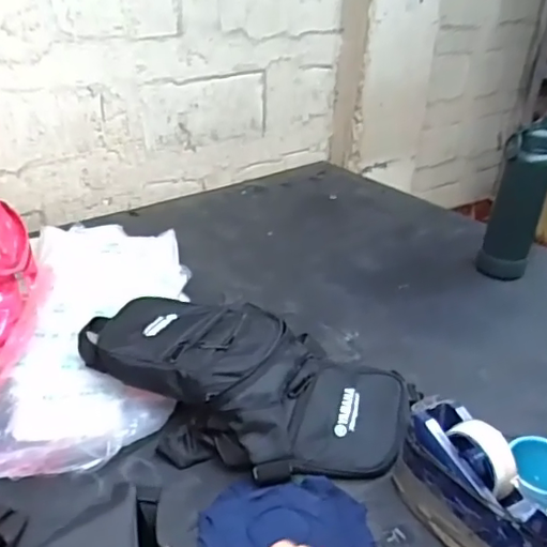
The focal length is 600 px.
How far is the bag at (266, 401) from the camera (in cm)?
75.2
